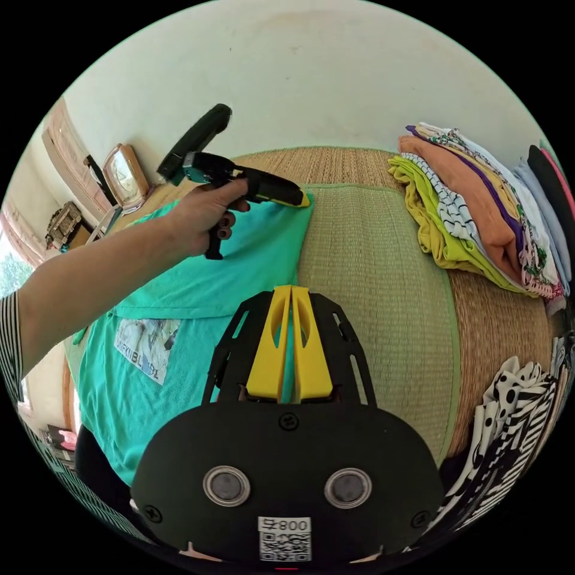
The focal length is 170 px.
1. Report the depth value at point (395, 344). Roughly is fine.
From the viewpoint of this photo, point (395, 344) is 15 cm away.
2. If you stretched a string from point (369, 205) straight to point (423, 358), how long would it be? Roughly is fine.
Taking depth into account, point (369, 205) and point (423, 358) are 24 cm apart.
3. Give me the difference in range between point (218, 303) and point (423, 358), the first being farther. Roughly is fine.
The depth gap between point (423, 358) and the farther point (218, 303) is 8 cm.
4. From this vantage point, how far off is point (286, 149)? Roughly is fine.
From the viewpoint of this photo, point (286, 149) is 41 cm away.
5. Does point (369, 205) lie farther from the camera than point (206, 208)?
Yes.
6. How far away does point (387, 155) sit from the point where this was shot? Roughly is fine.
The distance from the camera to point (387, 155) comes out to 32 cm.
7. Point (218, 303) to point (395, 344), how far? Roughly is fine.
As the crow flies, point (218, 303) to point (395, 344) is 22 cm.
